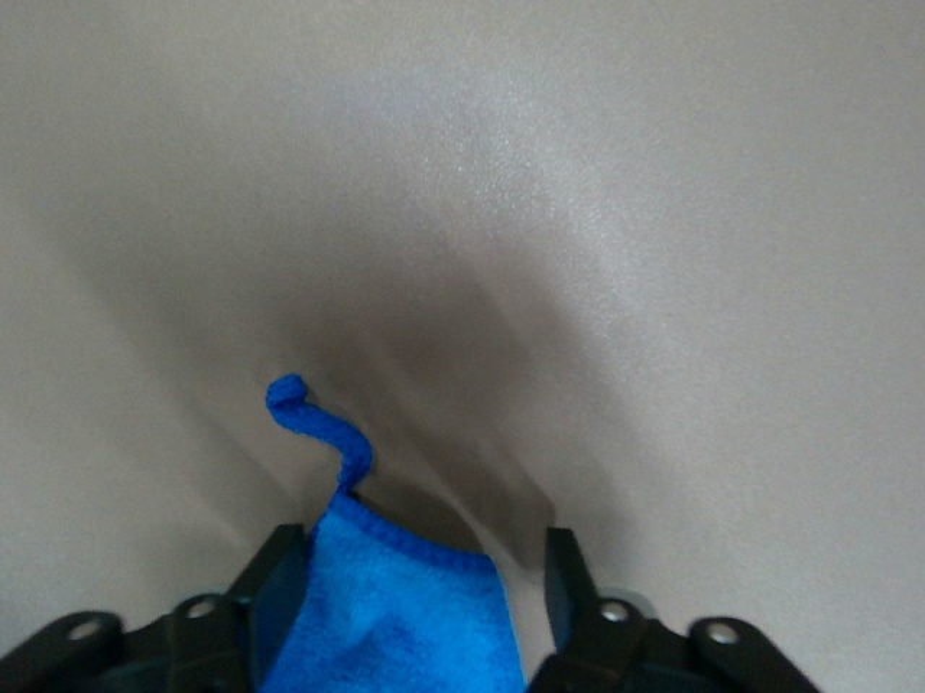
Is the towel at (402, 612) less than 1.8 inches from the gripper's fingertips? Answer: Yep.
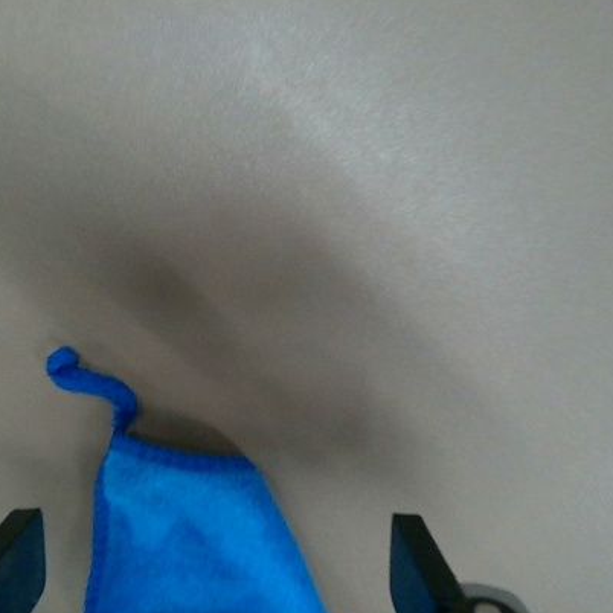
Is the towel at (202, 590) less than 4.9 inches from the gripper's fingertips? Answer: Yep.
